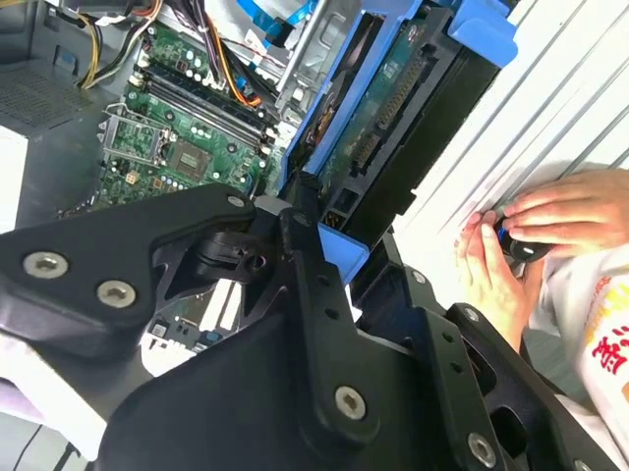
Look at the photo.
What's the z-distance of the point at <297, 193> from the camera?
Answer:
The point at <297, 193> sits about 14.1 centimeters away.
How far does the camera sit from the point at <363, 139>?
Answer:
I'd say 12.0 centimeters.
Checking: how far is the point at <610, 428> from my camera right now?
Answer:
Around 54.7 centimeters.
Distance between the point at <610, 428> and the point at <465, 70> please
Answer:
67.1 centimeters
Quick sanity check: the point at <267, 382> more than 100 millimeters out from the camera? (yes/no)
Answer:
no
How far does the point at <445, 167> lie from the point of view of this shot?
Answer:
Maybe 46.1 centimeters.
